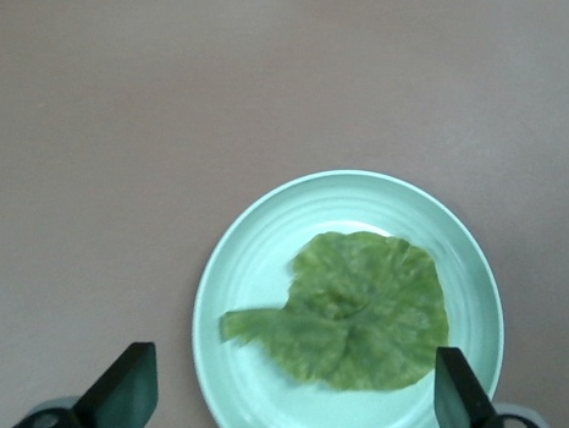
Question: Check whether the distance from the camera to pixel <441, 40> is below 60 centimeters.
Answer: yes

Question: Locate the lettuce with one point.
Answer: <353, 312>

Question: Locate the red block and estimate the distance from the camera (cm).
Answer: I can't see the red block here.

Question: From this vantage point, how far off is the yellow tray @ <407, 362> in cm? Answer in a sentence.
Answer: I can't find the yellow tray in this picture.

